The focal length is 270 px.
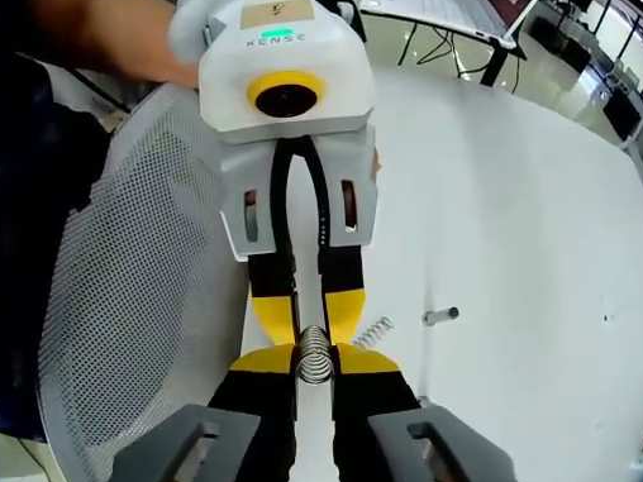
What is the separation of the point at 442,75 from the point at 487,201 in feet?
0.982

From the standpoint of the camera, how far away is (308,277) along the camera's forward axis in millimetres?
283

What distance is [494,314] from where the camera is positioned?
10.51 inches

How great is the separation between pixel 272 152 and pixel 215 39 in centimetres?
6.7

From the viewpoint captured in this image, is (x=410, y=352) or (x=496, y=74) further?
(x=496, y=74)

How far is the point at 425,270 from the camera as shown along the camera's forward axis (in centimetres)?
28.7

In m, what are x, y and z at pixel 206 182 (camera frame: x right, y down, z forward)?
(-0.120, -0.061, 0.259)

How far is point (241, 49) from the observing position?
2.52 inches

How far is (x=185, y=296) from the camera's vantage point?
0.253 meters

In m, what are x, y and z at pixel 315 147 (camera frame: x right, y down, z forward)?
(-0.003, -0.047, 0.128)

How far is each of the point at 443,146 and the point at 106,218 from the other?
0.422 metres

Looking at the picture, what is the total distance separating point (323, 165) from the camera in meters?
0.130

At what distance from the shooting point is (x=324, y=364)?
11.0cm

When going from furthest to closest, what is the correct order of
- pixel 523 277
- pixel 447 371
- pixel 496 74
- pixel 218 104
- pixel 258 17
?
1. pixel 496 74
2. pixel 523 277
3. pixel 447 371
4. pixel 218 104
5. pixel 258 17

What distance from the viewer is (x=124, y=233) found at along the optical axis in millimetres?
179

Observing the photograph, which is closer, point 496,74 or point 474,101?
point 474,101

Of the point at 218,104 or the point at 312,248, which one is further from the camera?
the point at 312,248

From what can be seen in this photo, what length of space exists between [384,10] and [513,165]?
32.4 cm

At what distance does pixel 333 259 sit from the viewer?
134 mm

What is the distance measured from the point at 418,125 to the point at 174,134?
1.114 ft

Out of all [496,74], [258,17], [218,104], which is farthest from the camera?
[496,74]

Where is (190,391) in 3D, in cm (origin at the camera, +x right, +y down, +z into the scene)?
(-13.7, 16.4, 22.9)

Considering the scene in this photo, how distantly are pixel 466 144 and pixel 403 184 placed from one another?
0.493 feet
